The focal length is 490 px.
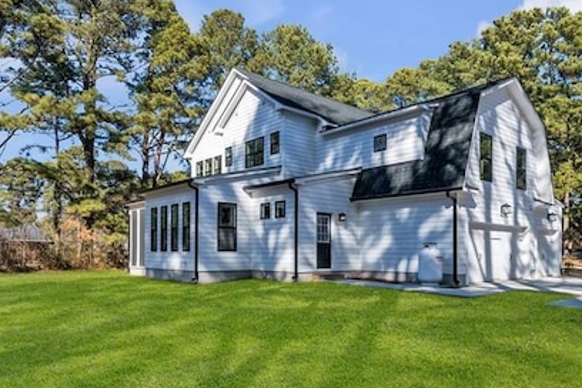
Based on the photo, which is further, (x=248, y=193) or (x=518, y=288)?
(x=248, y=193)

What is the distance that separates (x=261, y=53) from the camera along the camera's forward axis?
34.8 metres

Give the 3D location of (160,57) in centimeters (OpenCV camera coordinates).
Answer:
(-718, -758, 2727)

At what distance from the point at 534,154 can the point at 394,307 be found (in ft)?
36.2

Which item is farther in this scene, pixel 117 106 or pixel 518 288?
pixel 117 106

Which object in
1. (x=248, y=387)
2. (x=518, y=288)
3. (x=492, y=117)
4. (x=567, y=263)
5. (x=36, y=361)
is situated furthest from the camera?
(x=567, y=263)

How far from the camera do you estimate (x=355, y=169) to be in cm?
1678

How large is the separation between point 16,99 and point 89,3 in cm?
727

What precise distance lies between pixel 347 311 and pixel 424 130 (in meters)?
8.10

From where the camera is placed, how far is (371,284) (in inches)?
557

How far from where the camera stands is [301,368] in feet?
18.9

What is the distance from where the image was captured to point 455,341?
682cm

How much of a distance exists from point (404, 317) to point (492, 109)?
31.4ft

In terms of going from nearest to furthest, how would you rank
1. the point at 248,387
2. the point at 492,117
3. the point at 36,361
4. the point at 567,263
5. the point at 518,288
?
the point at 248,387, the point at 36,361, the point at 518,288, the point at 492,117, the point at 567,263

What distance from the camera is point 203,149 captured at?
22.8 meters

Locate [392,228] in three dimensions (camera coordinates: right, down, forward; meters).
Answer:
(3.20, 1.07, 15.31)

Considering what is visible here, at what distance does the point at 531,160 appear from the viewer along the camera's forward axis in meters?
17.3

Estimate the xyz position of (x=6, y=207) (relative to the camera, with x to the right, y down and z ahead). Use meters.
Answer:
(-12.76, 0.53, 23.32)

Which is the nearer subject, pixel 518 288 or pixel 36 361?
pixel 36 361

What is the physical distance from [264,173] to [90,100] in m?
12.4

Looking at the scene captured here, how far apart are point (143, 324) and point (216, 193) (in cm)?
779

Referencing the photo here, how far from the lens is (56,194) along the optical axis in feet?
86.5

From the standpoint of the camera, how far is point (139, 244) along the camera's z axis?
67.8 feet
